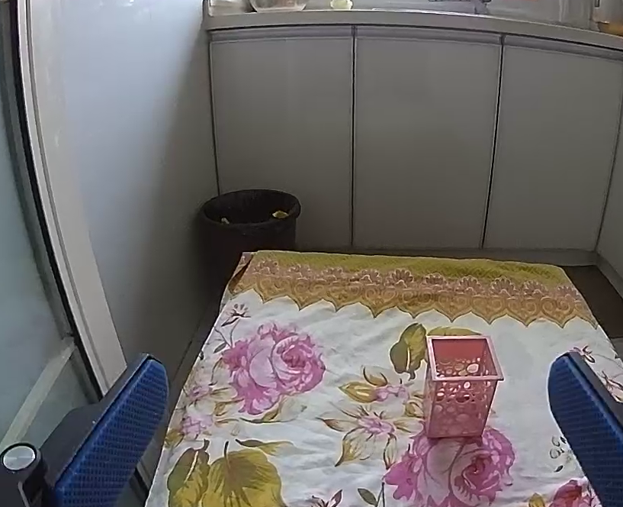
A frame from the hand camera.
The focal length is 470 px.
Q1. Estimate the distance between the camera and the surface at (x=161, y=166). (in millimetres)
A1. 980 mm.

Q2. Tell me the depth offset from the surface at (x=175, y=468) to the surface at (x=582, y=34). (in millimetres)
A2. 561 mm.

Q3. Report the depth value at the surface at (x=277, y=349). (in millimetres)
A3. 659 mm.

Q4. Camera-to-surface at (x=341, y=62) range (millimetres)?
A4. 1172 mm.

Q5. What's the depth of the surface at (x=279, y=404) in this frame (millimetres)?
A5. 572 mm.

